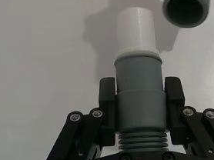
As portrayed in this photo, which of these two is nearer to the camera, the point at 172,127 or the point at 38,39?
the point at 172,127

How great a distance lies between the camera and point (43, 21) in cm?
35.7

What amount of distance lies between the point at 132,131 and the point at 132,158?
0.033 m

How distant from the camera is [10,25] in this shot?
0.357m

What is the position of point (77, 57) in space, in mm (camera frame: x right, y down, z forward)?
(-32, -24, 332)

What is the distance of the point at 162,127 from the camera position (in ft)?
0.482

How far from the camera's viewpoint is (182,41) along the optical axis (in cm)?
31.7

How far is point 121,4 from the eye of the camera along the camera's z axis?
35.6cm

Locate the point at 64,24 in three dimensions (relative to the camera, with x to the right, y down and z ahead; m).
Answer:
(-0.048, -0.064, 0.353)

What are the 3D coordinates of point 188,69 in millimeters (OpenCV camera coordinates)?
(83, -11, 301)

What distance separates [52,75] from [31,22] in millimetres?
79

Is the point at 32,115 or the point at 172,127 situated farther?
the point at 32,115

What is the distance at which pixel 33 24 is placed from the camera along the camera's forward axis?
0.356 metres

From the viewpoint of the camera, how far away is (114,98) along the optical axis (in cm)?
15.7

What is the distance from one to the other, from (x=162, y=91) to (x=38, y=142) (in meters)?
0.171

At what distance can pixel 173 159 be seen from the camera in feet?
0.378

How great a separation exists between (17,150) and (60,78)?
0.264 feet

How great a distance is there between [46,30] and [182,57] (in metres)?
0.158

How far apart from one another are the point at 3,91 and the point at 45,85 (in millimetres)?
43

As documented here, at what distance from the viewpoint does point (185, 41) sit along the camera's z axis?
0.317m
